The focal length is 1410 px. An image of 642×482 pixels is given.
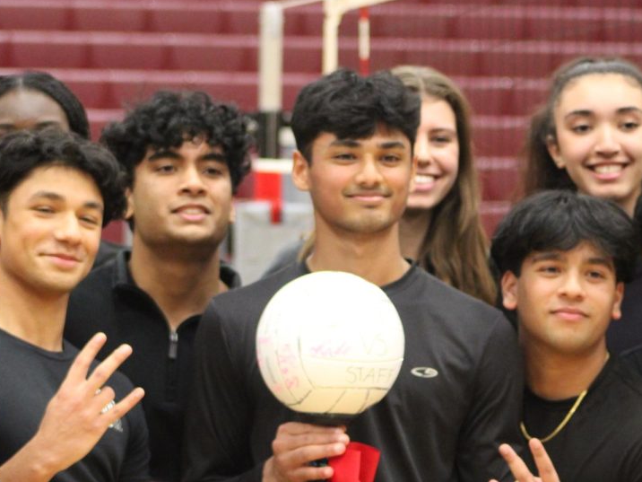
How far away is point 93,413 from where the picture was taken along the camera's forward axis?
10.5 ft

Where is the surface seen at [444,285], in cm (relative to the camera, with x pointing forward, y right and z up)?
(374, 33, -12)

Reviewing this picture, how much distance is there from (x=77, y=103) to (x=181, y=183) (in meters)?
0.66

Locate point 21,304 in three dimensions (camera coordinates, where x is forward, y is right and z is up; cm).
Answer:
(353, -75, -16)

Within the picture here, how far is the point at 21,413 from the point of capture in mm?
3343

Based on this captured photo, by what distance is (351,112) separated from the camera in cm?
368

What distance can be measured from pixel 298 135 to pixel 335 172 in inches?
8.1

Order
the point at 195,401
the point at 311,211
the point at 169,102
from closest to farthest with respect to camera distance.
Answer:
the point at 195,401 → the point at 169,102 → the point at 311,211

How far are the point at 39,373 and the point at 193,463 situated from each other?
1.61 ft

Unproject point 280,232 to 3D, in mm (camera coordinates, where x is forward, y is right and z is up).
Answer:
(6954, -201, 40)

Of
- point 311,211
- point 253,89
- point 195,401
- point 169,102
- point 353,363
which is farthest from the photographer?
point 253,89

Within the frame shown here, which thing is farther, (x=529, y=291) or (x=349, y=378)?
(x=529, y=291)

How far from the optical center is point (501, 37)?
12249 mm

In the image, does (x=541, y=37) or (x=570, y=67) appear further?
(x=541, y=37)

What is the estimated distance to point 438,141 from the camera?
476 centimetres

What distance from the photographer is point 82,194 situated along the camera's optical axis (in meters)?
3.64

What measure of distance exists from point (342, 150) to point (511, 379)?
0.73m

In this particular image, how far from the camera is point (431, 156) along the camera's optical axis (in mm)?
4713

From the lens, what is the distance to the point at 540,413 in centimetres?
377

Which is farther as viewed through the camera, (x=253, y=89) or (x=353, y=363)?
(x=253, y=89)

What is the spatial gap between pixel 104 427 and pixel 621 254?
1.50m

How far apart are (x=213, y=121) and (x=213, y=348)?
90cm

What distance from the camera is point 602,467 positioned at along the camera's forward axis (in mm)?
3603
